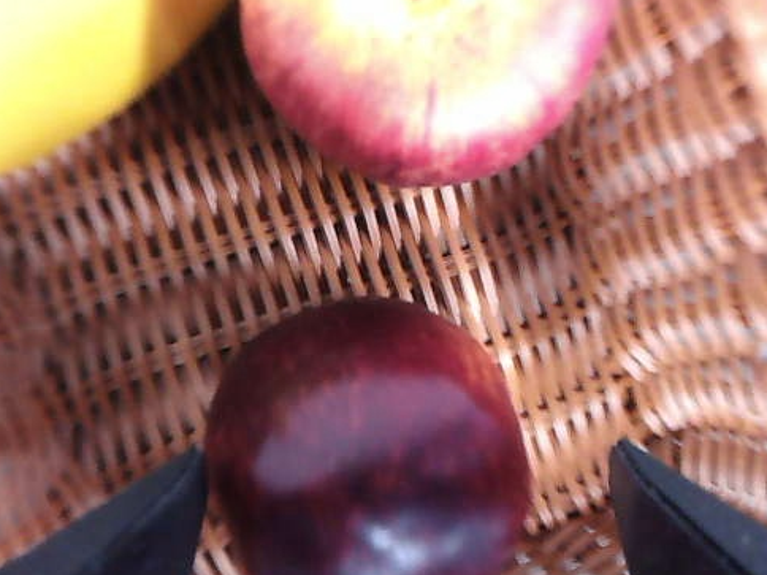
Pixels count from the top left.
Which way should the camera pan to bring the banana to the centre of the view, left or right? Format: JSON -> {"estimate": "left"}
If you cropped inward from the right edge of this photo, which would be cut off first, the dark maroon plum or the banana? Format: JSON -> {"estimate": "the dark maroon plum"}
